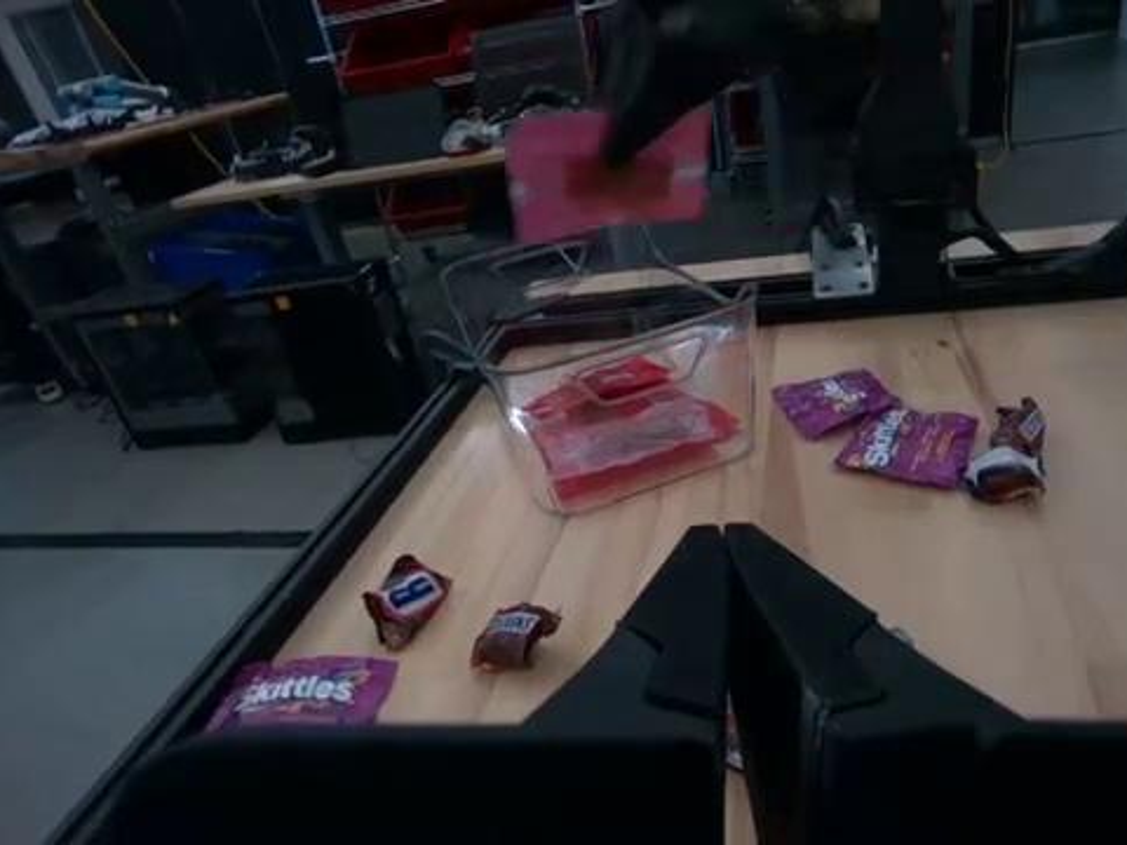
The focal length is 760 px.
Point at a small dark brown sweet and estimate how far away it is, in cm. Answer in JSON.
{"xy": [524, 623], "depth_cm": 35.1}
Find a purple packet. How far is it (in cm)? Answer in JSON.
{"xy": [820, 402], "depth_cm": 51.8}
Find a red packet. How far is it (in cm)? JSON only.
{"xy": [576, 198], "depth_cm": 38.4}
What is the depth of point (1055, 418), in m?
0.462
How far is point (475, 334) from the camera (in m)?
0.678
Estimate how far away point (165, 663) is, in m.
1.662
